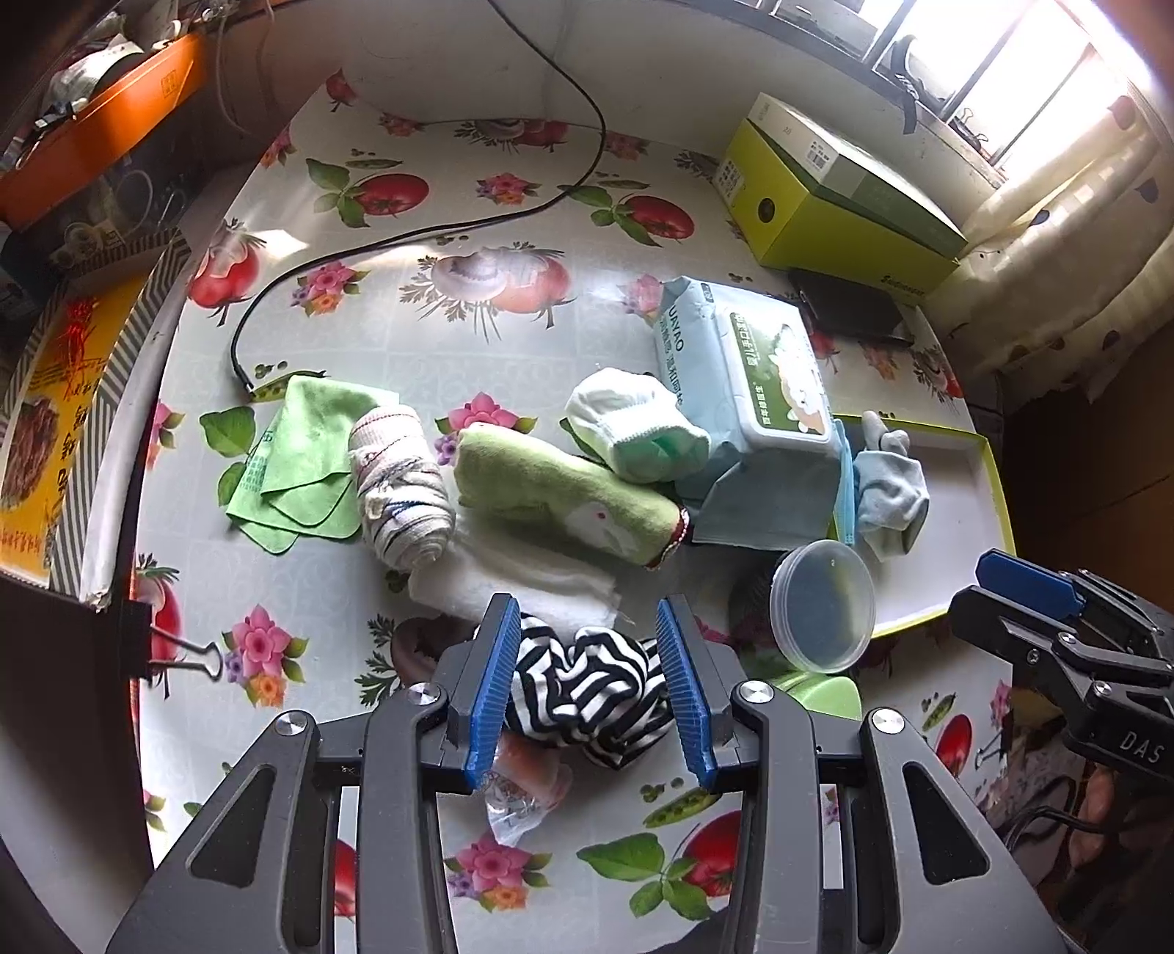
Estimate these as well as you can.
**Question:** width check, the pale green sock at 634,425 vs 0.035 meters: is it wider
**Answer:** yes

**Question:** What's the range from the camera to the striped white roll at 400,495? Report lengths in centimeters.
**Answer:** Roughly 19 centimeters.

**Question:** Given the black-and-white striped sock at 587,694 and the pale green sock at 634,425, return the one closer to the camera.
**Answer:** It looks like the black-and-white striped sock is nearer.

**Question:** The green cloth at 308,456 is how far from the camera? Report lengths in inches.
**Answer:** 9 inches or so.

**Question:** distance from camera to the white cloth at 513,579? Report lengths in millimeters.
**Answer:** Roughly 218 millimeters from the viewpoint.

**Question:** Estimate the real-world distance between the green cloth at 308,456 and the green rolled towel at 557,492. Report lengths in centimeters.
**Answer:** Somewhere around 15 centimeters.

